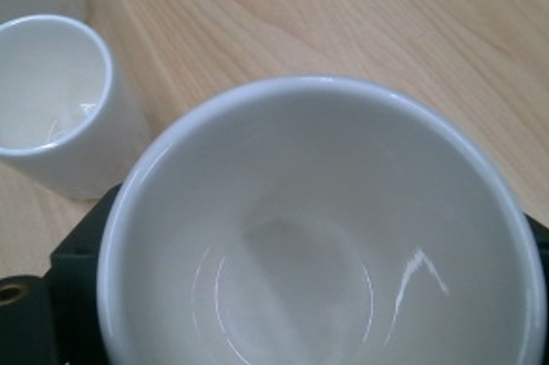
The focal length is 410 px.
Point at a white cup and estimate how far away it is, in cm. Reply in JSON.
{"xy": [44, 104], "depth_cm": 19.5}
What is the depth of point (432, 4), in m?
0.251
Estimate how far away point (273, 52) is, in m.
0.240
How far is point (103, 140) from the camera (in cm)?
16.2
